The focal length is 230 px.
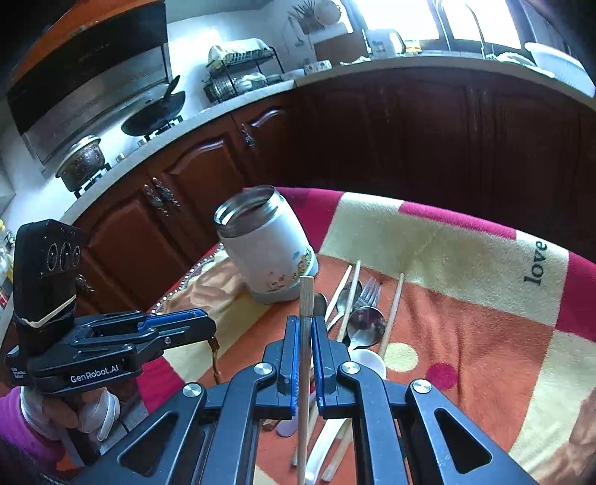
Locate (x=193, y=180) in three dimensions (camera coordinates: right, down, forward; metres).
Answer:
(-0.392, -0.314, 0.742)

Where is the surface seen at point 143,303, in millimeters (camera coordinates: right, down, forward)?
(-604, 148, 730)

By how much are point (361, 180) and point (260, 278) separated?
0.995 metres

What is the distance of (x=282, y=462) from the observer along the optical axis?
159 mm

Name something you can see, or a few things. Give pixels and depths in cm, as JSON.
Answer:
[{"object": "wooden chopstick", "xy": [306, 295], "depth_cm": 12.2}, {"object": "silver fork", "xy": [367, 293], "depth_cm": 25.8}]

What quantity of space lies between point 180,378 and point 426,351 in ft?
1.005

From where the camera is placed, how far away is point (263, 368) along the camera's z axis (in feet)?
0.261

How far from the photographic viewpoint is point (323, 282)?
0.305m

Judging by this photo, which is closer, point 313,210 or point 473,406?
point 473,406

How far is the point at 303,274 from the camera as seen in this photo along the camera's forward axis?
0.956 feet

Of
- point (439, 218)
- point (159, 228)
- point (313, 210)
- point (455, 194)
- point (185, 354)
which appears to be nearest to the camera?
point (439, 218)

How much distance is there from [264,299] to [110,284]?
2.295 feet

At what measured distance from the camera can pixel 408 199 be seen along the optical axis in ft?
3.193

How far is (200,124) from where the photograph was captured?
0.660 m

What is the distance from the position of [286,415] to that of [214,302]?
313 millimetres

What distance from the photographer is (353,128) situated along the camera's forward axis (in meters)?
0.881

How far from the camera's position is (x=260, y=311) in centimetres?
30.6

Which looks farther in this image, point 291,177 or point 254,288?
point 291,177
